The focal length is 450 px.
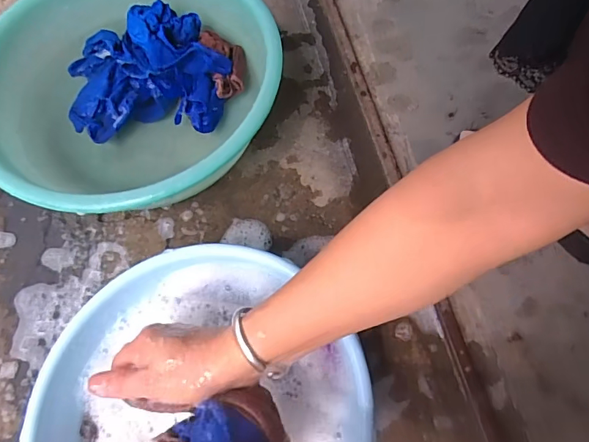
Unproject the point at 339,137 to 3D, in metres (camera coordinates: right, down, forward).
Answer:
(0.064, -0.118, 0.609)

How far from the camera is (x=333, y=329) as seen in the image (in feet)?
1.074

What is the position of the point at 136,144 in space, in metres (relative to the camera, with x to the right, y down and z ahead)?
(-0.202, -0.101, 0.579)

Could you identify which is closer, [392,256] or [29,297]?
[392,256]

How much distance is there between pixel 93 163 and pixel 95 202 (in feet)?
0.418

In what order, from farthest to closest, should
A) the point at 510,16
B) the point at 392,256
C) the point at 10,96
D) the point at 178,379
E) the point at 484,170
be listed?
1. the point at 510,16
2. the point at 10,96
3. the point at 178,379
4. the point at 392,256
5. the point at 484,170

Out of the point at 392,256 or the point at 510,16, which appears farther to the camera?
the point at 510,16

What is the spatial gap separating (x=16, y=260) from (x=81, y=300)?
4.05 inches

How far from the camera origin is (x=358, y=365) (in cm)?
40.1

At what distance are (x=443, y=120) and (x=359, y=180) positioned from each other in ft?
0.543

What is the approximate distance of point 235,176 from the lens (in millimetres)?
588

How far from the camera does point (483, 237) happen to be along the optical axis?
0.905 feet

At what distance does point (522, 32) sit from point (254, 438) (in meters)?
0.374

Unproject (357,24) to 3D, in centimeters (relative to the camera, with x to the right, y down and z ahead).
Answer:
(10.2, -31.5, 68.1)

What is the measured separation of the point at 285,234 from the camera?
557 mm

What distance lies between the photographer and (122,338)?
1.509 ft

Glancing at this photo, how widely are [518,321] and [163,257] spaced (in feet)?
1.326

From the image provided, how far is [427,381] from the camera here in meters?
0.503

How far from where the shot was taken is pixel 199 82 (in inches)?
22.46

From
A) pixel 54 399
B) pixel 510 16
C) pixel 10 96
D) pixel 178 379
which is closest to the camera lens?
pixel 178 379

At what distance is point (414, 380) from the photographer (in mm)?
503

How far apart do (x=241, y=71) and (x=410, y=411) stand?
45.2cm

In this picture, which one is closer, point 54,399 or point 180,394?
point 180,394
